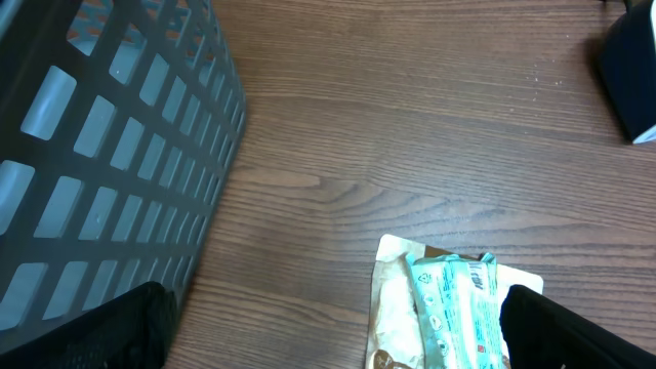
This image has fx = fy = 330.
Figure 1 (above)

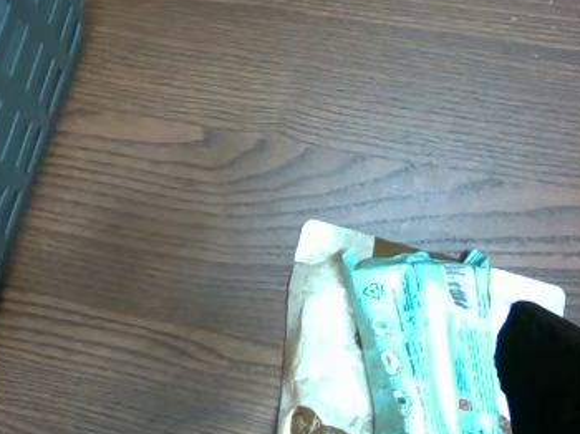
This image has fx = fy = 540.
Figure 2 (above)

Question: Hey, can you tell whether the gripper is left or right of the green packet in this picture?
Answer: left

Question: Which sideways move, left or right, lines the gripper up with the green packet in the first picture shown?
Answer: right

